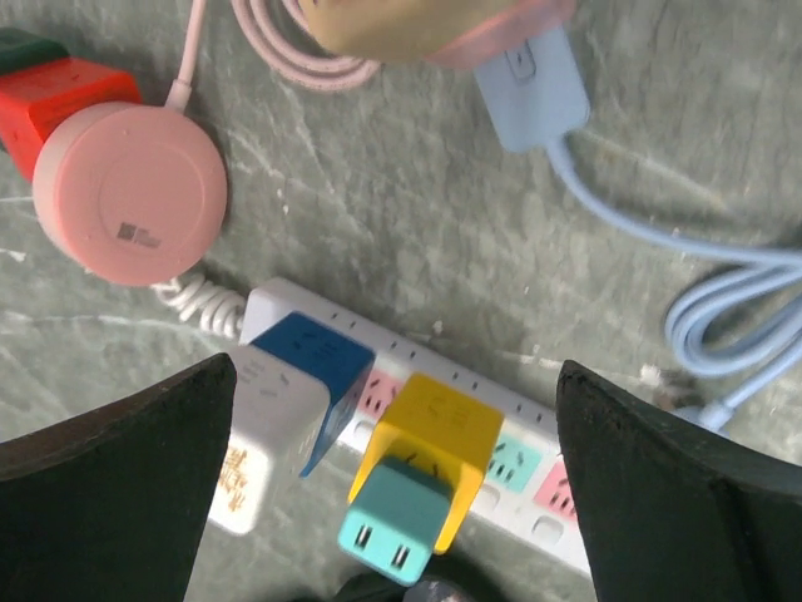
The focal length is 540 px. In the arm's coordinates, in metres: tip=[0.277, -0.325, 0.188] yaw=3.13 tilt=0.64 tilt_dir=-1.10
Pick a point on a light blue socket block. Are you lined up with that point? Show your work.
Light blue socket block: at (397, 511)
Spot straight below the gripper: (508, 242)
Gap right in the picture ≈ -0.021 m
Gap up in the picture ≈ -0.097 m
Picture right, in the arm's axes = (cos(yaw), sin(yaw)) = (cos(3.13), sin(3.13)) = (-1.000, 0.012)
Picture up, in the arm's axes = (-sin(yaw), cos(yaw)) = (-0.012, -1.000)
Move = gap right × picture right + gap up × picture up = -0.021 × (-1.000, 0.012) + (-0.097) × (-0.012, -1.000) = (0.022, 0.097) m
New position = tip + move = (0.277, -0.325) + (0.022, 0.097) = (0.299, -0.228) m
Length of the move = √(0.022² + 0.097²) = 0.099 m
Lined up (within 0.02 m)? 0.099 ≥ 0.02, so no
